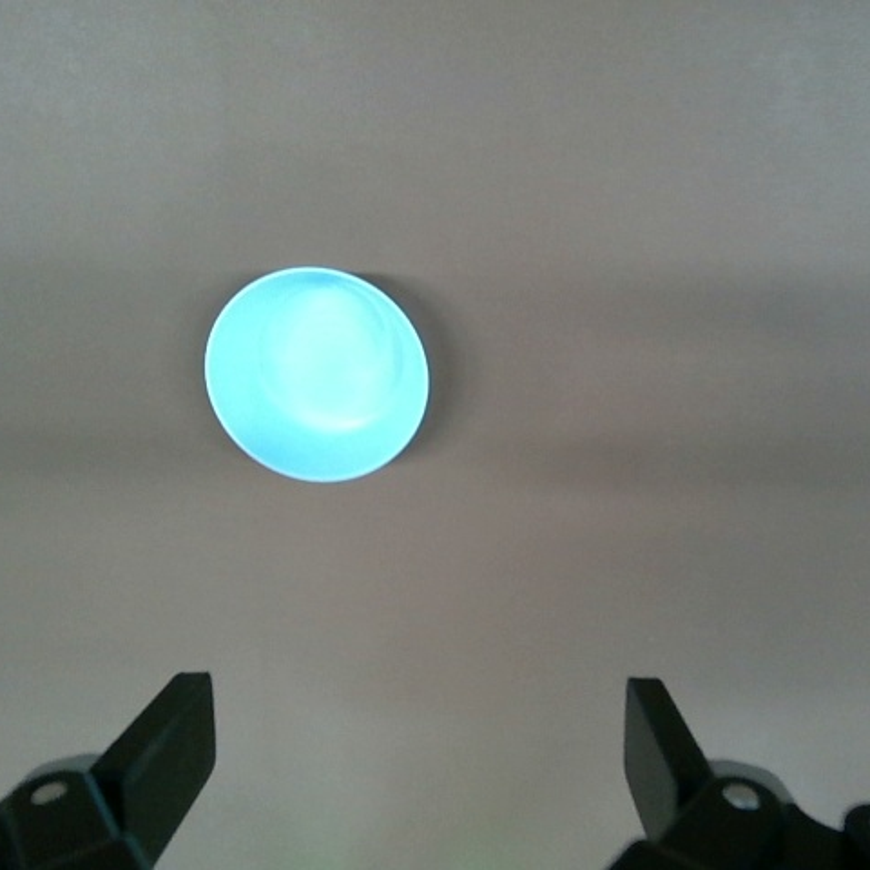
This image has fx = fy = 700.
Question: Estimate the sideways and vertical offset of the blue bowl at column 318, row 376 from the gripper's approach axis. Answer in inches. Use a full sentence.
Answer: The sideways and vertical offset from the gripper's axis to the blue bowl at column 318, row 376 is 3.1 inches to the left and 2.6 inches up.

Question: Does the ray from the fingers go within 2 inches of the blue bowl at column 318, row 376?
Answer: No.

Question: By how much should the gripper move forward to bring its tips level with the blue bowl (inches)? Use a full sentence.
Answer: Only counting the approach direction, the blue bowl is forward of the fingertip plane by 10.5 inches.

